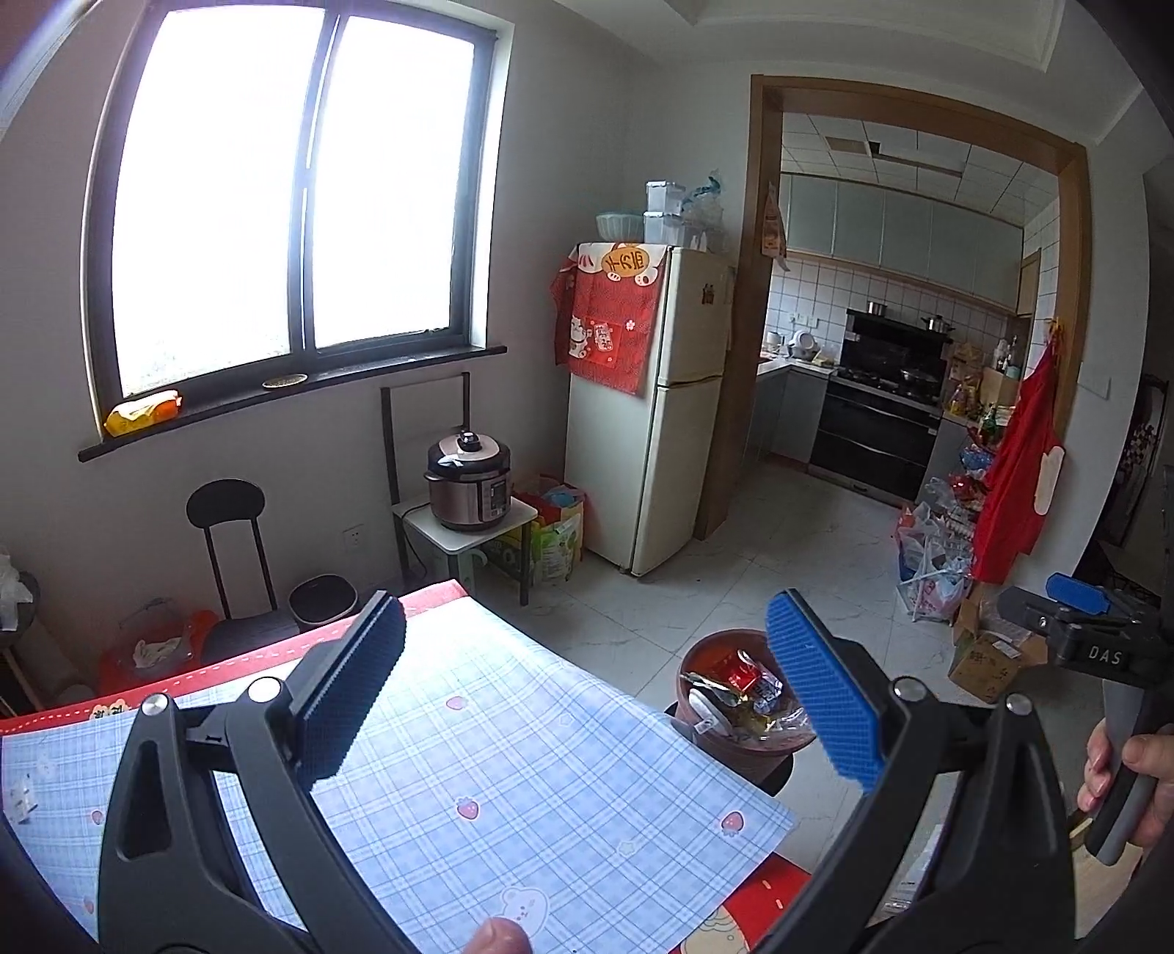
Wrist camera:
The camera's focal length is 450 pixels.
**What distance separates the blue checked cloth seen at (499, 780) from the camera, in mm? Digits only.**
426

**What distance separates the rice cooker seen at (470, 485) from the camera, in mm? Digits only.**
1336

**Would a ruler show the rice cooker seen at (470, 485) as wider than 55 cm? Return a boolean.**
false

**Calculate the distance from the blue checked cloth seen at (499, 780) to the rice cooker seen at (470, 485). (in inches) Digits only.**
39

